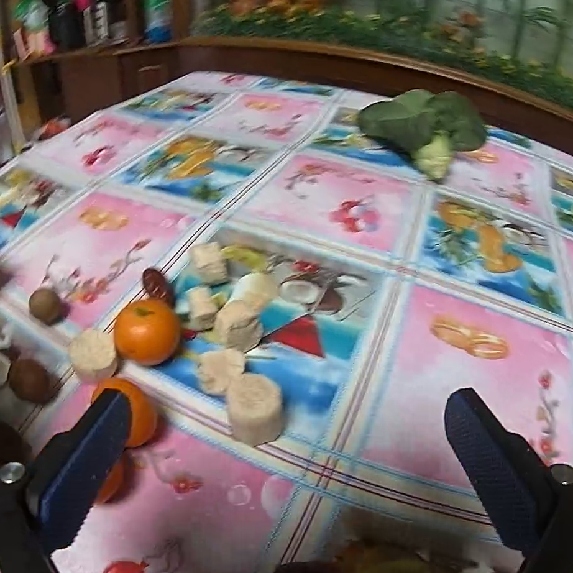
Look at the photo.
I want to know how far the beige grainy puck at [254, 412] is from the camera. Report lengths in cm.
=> 15.4 cm
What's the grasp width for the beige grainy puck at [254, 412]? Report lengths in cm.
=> 2.3 cm
